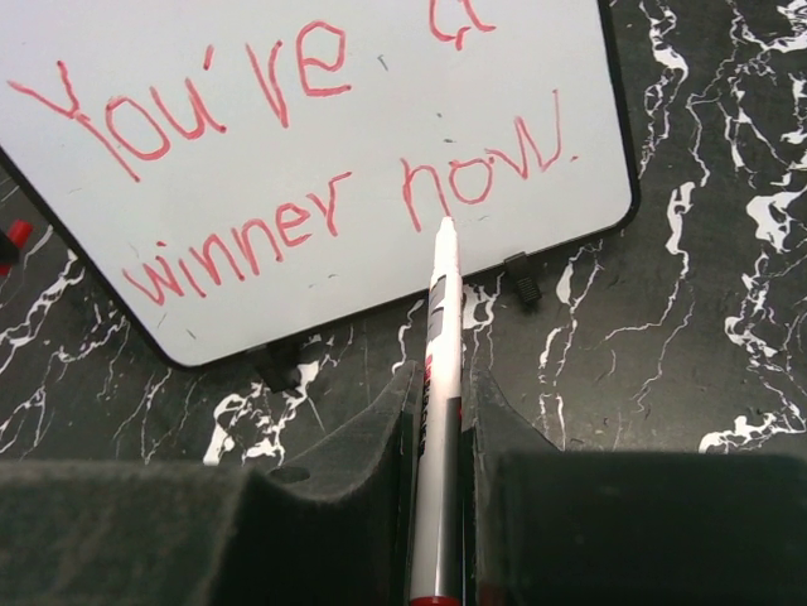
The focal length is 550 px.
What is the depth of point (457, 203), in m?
0.29
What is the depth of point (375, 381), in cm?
33.5
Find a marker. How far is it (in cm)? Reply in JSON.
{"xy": [436, 527], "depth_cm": 10.1}
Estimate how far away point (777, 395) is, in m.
0.29
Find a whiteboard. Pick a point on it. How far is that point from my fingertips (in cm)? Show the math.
Where the fingertips would meet: pixel (443, 373), depth ≈ 14.9 cm
Whiteboard: pixel (250, 142), depth ≈ 26.6 cm
Ahead = object depth - fingertip depth = 26.6 - 14.9 = 11.7 cm
Right of the fingertips ≈ -10.1 cm
Down from the fingertips ≈ -9.9 cm
Distance = √(ahead² + right² + down²) = √(11.7² + (-10.1)² + (-9.9)²) = 18.4 cm
